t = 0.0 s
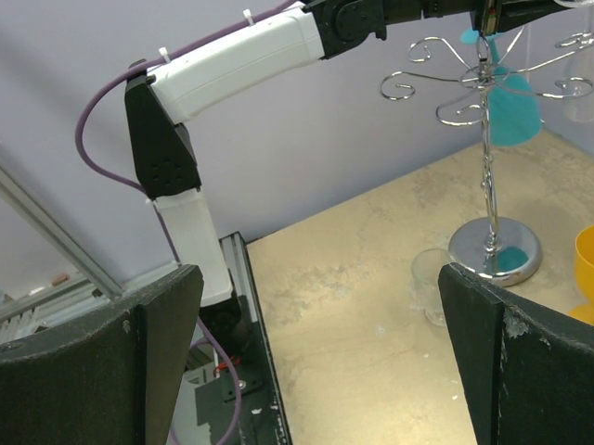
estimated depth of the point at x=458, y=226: 73.4 cm.
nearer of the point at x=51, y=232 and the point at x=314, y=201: The point at x=51, y=232.
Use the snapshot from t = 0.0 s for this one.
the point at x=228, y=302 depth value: 60.4 cm.
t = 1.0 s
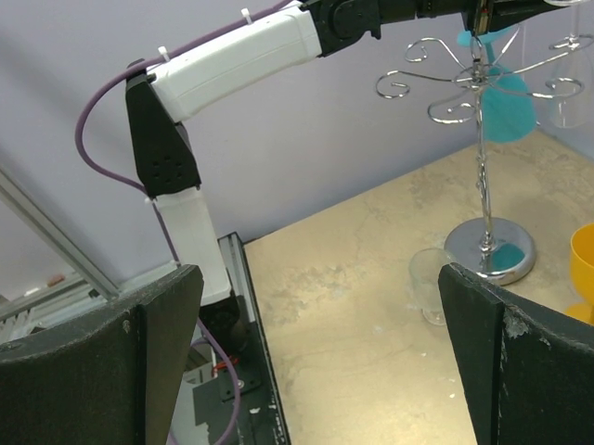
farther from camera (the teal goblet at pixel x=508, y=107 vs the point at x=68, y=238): The point at x=68, y=238.
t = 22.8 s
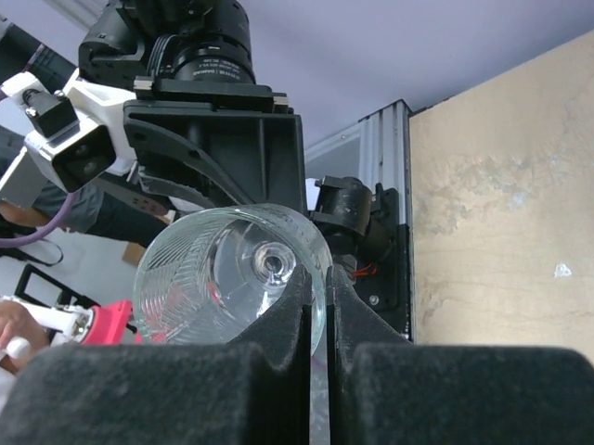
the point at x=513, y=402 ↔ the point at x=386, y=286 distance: 54.3 cm.
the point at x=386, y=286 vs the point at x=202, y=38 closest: The point at x=202, y=38.
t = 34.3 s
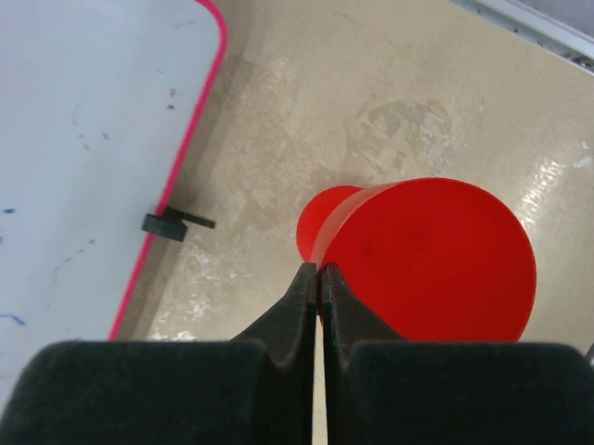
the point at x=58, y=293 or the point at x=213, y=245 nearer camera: The point at x=58, y=293.
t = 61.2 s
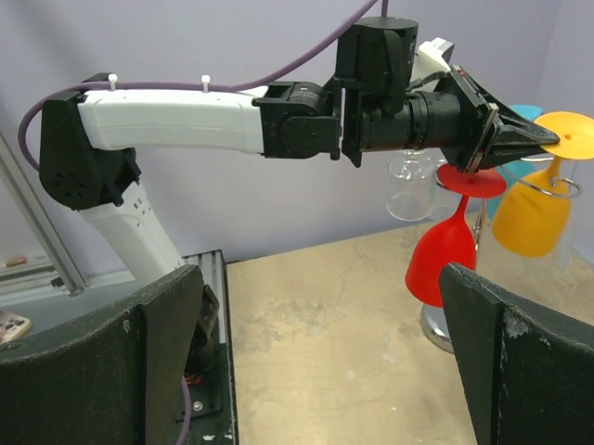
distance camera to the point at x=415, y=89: 43.5 cm.
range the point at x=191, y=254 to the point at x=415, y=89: 64.4 cm.
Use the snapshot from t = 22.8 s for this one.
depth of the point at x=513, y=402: 3.0 cm.
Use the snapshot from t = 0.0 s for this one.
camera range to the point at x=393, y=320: 64.3 cm.
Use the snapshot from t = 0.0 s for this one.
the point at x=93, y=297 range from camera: 94.1 cm.
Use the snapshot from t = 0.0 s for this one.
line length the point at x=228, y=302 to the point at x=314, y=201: 39.4 cm.
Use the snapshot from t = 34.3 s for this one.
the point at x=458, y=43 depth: 29.6 cm.
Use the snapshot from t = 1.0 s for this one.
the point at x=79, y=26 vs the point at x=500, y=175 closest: The point at x=79, y=26.
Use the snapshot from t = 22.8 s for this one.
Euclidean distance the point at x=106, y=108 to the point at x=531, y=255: 44.5 cm.
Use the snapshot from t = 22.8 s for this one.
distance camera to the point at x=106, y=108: 24.8 cm.
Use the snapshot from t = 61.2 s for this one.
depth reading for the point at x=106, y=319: 9.4 cm.
